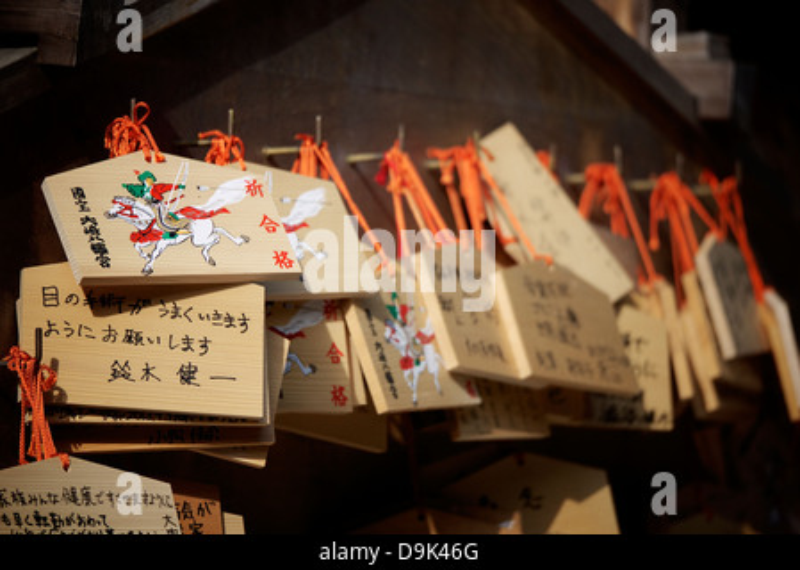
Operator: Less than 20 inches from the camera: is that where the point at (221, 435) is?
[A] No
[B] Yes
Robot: A
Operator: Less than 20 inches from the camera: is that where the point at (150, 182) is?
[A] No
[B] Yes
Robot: A
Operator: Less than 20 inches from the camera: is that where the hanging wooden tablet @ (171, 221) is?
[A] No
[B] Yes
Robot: A
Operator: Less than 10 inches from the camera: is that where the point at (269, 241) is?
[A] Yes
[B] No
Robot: B
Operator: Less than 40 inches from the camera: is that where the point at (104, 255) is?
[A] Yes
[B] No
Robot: A
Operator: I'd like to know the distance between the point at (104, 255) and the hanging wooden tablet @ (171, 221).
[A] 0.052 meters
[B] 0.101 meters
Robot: A
